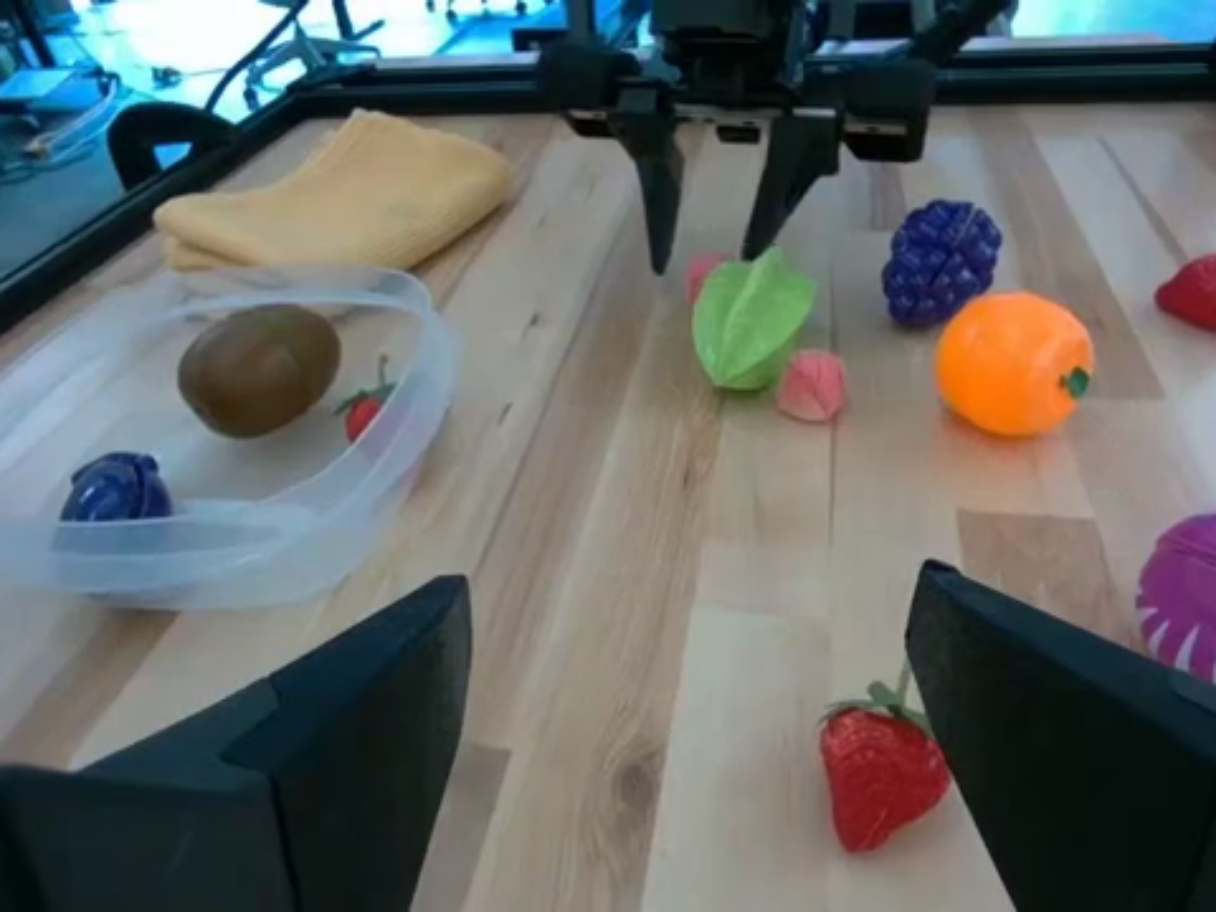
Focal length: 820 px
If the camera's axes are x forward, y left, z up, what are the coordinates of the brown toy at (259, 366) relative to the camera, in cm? (32.1, 13.7, 3.9)
